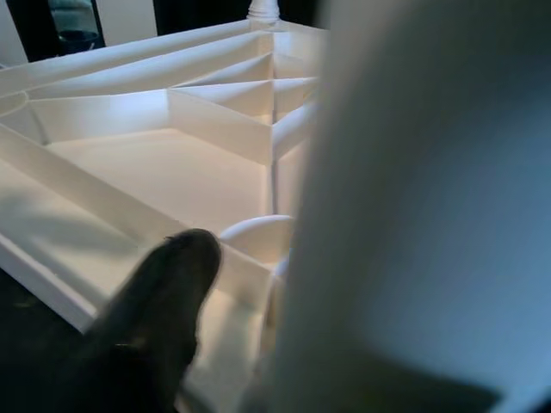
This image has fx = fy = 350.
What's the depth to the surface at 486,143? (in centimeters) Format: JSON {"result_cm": 7.3}
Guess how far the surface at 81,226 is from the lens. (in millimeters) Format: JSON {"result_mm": 151}
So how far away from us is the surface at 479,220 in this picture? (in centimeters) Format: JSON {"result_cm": 7.6}
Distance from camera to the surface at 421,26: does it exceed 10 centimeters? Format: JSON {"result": false}
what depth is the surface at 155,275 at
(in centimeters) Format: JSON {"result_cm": 7.2}
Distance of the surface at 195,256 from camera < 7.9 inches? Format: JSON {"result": true}
